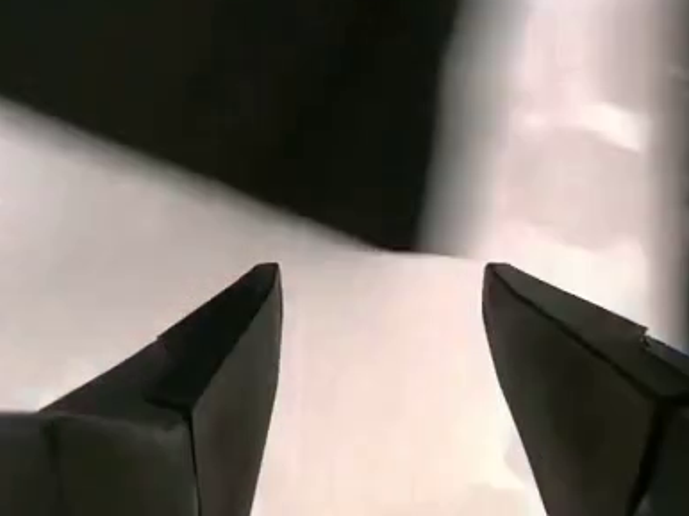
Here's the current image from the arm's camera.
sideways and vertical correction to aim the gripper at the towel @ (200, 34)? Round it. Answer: About 0.04 metres left and 0.04 metres up.
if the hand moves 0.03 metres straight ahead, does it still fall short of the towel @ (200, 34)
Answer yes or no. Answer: Yes
